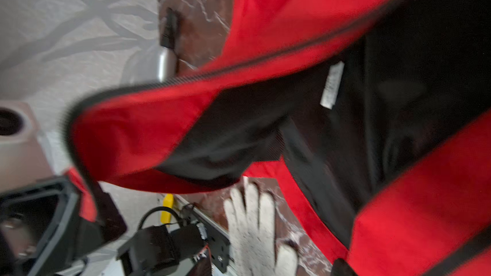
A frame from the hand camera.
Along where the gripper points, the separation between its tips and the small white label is 141 mm.
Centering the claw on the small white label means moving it 66 mm to the right and 61 mm up.
